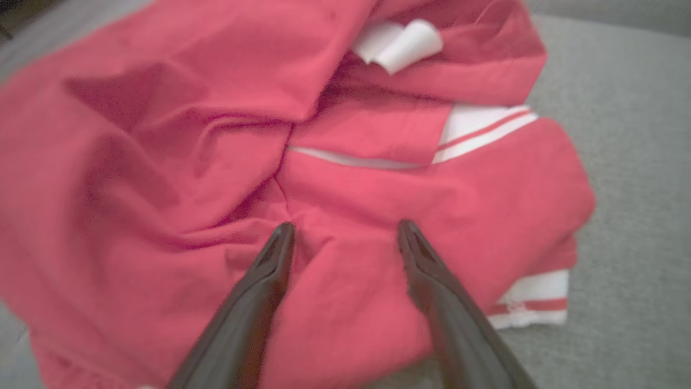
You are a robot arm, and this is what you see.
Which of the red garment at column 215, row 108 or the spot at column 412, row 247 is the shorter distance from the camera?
The closer one is the spot at column 412, row 247.

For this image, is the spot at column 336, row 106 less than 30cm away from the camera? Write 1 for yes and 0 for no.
1

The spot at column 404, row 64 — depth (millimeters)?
The camera is 115mm from the spot at column 404, row 64.

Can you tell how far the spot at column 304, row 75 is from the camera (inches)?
Maybe 4.5in.

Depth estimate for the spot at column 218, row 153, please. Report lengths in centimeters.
The depth is 12.0cm.

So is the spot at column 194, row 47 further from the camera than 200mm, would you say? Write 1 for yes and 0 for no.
0

